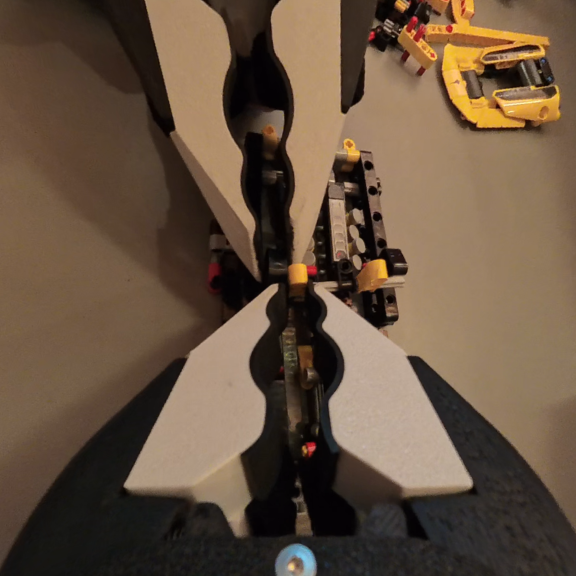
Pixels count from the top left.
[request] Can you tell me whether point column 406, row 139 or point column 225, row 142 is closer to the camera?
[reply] Point column 225, row 142.
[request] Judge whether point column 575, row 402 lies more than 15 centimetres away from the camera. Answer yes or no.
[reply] Yes.
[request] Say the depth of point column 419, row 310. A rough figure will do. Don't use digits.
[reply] Twenty-two centimetres.
